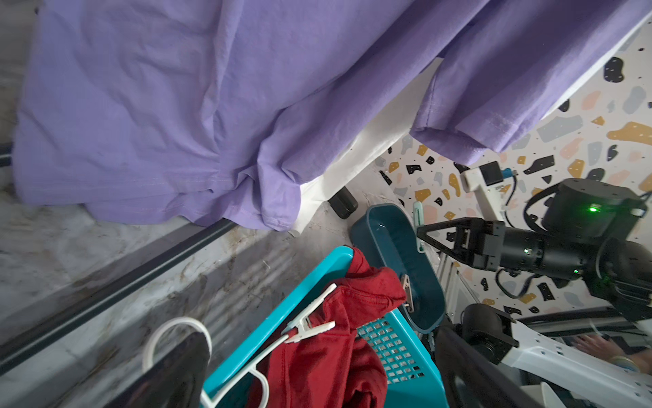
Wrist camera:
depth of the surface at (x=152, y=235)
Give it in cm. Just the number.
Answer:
27.5
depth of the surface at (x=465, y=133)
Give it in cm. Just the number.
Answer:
20.2
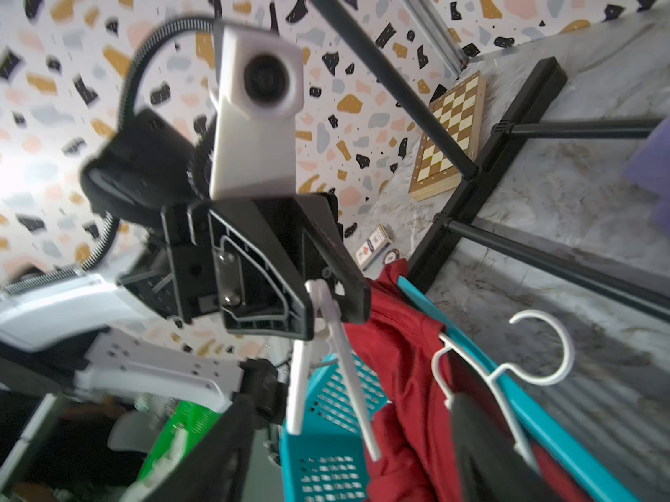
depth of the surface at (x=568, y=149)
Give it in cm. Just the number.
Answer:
34.7
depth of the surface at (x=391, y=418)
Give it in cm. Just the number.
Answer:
26.7
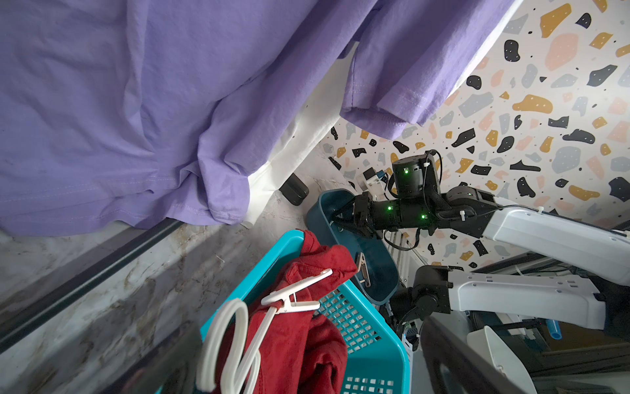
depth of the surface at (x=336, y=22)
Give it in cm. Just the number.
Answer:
19.2
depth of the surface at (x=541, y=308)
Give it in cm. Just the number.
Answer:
37.0
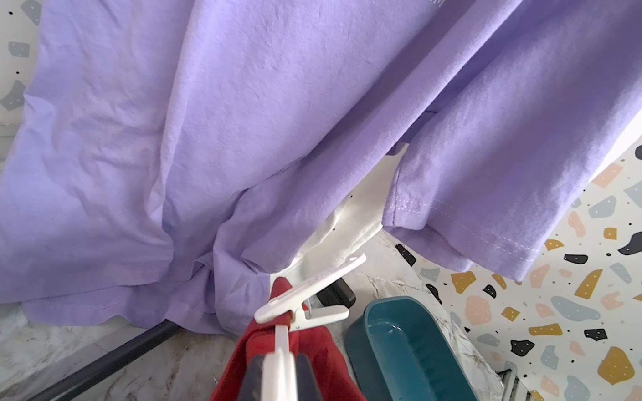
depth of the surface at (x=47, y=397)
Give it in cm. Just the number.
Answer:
23.7
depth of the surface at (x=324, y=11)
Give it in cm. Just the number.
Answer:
20.0
